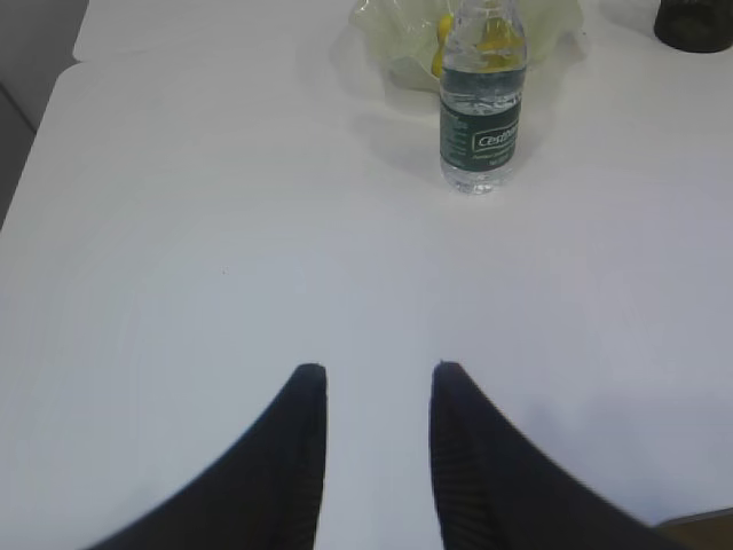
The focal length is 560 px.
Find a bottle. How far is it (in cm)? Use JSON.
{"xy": [485, 57], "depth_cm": 33.5}
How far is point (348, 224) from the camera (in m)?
0.426
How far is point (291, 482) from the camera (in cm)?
8.0
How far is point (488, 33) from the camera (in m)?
0.327
